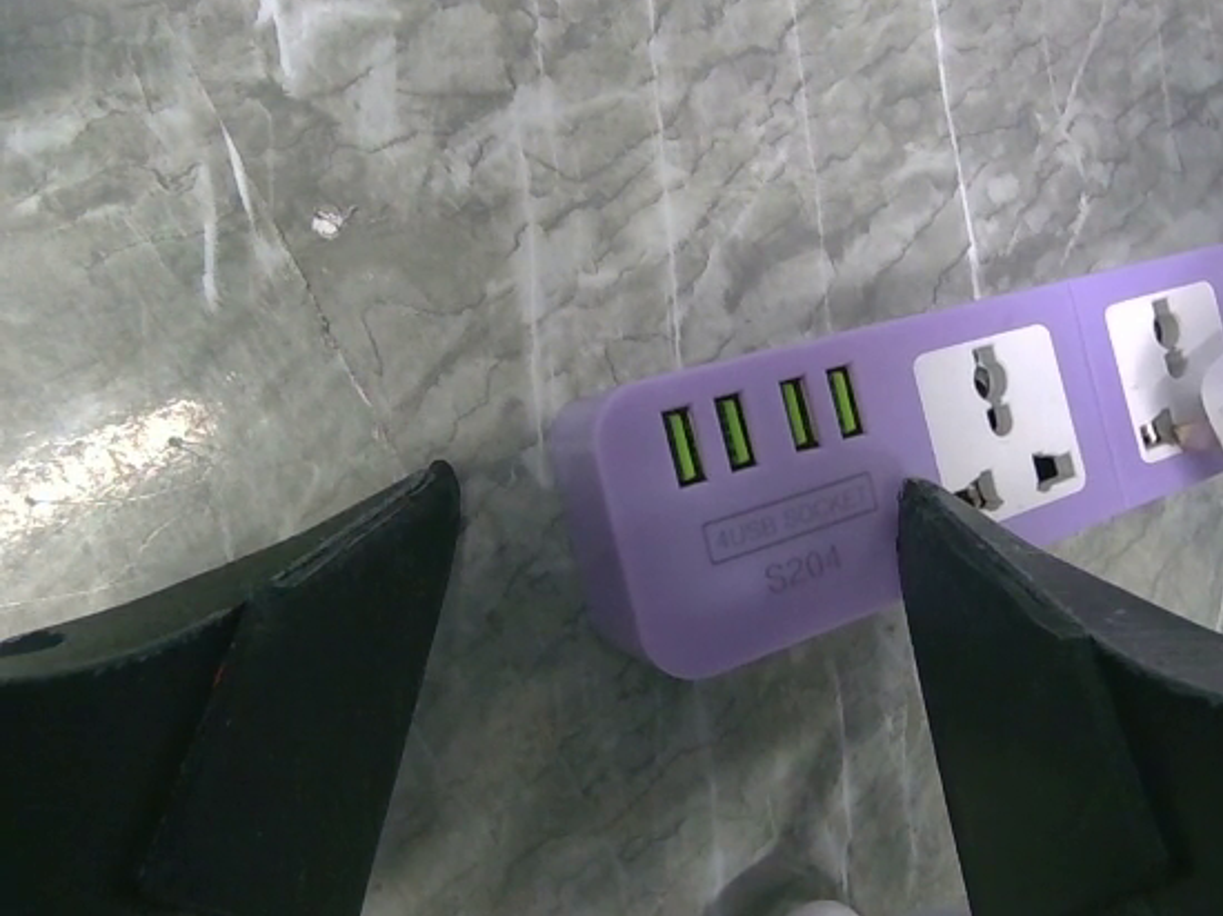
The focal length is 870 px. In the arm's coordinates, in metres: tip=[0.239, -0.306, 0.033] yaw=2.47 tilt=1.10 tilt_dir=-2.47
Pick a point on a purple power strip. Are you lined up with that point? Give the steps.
Purple power strip: at (719, 572)
Where the gripper would land if it went straight down: (673, 493)
Offset right in the image: about 0.004 m
Offset up in the image: about -0.013 m
Image right, in the arm's axes = (cos(yaw), sin(yaw)) = (cos(2.47), sin(2.47)) = (-0.783, 0.622)
Image up, in the arm's axes = (-sin(yaw), cos(yaw)) = (-0.622, -0.783)
Move = offset right * image right + offset up * image up = 0.004 * (-0.783, 0.622) + (-0.013) * (-0.622, -0.783) = (0.005, 0.013) m
Goal = tip + move = (0.239, -0.306) + (0.005, 0.013) = (0.244, -0.293) m
Length of the move = sqrt(0.005^2 + 0.013^2) = 0.014 m
Lined up (within 0.02 m)? 0.014 < 0.02, so yes
